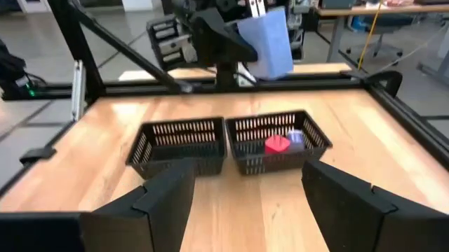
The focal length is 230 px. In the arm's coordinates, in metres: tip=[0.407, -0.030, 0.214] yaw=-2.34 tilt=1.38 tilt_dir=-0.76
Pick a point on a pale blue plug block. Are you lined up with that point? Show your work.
Pale blue plug block: at (262, 30)
Spot straight below the gripper: below the picture
Offset right in the picture ≈ 0.022 m
Offset up in the picture ≈ 0.119 m
Picture right, in the arm's axes = (cos(yaw), sin(yaw)) = (cos(-2.34), sin(-2.34)) = (-0.696, -0.718)
Picture up, in the arm's axes = (-sin(yaw), cos(yaw)) = (0.718, -0.696)
Move = offset right × picture right + offset up × picture up = 0.022 × (-0.696, -0.718) + 0.119 × (0.718, -0.696) = (0.070, -0.099) m
Target = tip + move = (0.407, -0.030) + (0.070, -0.099) = (0.477, -0.129) m
Distance to move = √(0.070² + (-0.099)²) = 0.121 m
Lined up (within 0.02 m)? 0.121 ≥ 0.02, so no
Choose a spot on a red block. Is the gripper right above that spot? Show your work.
Red block: at (276, 143)
Spot straight below the gripper: below the picture
Offset right in the picture ≈ 0.064 m
Offset up in the picture ≈ 0.213 m
Picture right, in the arm's axes = (cos(yaw), sin(yaw)) = (cos(-2.34), sin(-2.34)) = (-0.696, -0.718)
Picture up, in the arm's axes = (-sin(yaw), cos(yaw)) = (0.718, -0.696)
Move = offset right × picture right + offset up × picture up = 0.064 × (-0.696, -0.718) + 0.213 × (0.718, -0.696) = (0.108, -0.194) m
Target = tip + move = (0.407, -0.030) + (0.108, -0.194) = (0.515, -0.224) m
Distance to move = √(0.108² + (-0.194)²) = 0.222 m
Lined up (within 0.02 m)? 0.222 ≥ 0.02, so no
